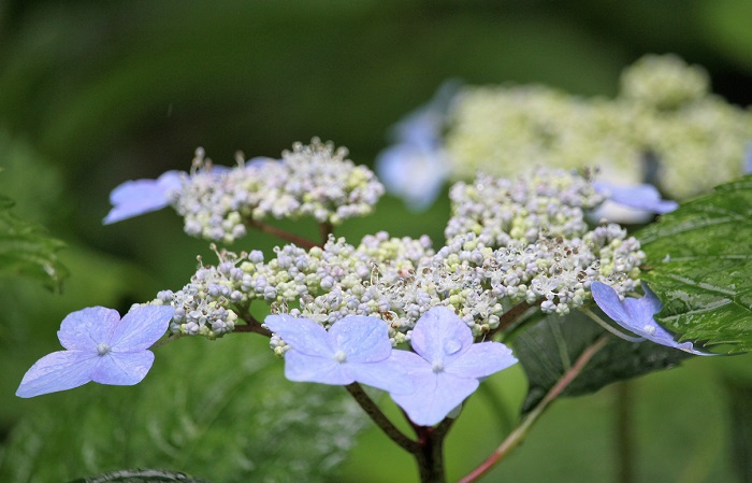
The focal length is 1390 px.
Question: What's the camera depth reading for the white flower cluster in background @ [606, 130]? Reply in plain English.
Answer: The white flower cluster in background @ [606, 130] is at a depth of 396mm.

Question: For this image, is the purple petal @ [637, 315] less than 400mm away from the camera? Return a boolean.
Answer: True

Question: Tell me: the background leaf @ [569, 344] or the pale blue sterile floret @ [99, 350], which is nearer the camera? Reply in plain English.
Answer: Of the background leaf @ [569, 344] and the pale blue sterile floret @ [99, 350], the one in front from the camera's view is the pale blue sterile floret.

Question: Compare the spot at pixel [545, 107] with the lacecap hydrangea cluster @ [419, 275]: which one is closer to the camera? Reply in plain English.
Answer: When the spot at pixel [545, 107] and the lacecap hydrangea cluster @ [419, 275] are compared by distance to the camera, the closer is the lacecap hydrangea cluster @ [419, 275].

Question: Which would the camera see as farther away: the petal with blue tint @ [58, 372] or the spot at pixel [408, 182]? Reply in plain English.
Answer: Checking the petal with blue tint @ [58, 372] against the spot at pixel [408, 182], the farther from the camera turns out to be the spot at pixel [408, 182].

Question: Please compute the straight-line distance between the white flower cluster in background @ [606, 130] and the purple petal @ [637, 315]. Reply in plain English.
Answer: A straight line from the white flower cluster in background @ [606, 130] to the purple petal @ [637, 315] would be 163mm long.

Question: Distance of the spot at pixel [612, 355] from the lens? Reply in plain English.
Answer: The range from the camera to the spot at pixel [612, 355] is 271mm.

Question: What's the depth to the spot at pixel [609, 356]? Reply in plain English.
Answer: Looking through the camera, the spot at pixel [609, 356] is about 271mm away.

